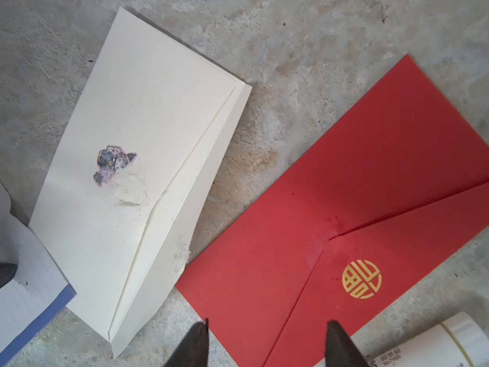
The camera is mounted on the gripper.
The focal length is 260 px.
<question>Would you advise leaving a smaller empty area for the gold emblem than for the white envelope seen at (160,106) on a desk?
(A) no
(B) yes</question>
<answer>(B) yes</answer>
<question>If y counts upward from the bottom of the image, does min(y of the red envelope seen at (400,183), y of the gold emblem) equal the y of the red envelope seen at (400,183)?
(A) no
(B) yes</question>
<answer>(A) no</answer>
<question>Scanned at equal distance, which of the red envelope seen at (400,183) or the gold emblem would fill more pixels of a time-of-flight sensor's image?
(A) the gold emblem
(B) the red envelope</question>
<answer>(B) the red envelope</answer>
<question>Which one, the gold emblem or the white envelope seen at (160,106), is not the leftmost of the two?
(A) the white envelope
(B) the gold emblem</question>
<answer>(B) the gold emblem</answer>
<question>If the arm carries something sideways from the white envelope seen at (160,106) to the gold emblem, which direction does it move across the picture, left or right?
(A) right
(B) left</question>
<answer>(A) right</answer>
<question>Should the camera pan left to bring the red envelope seen at (400,183) to the centre of the shot?
(A) yes
(B) no</question>
<answer>(B) no</answer>
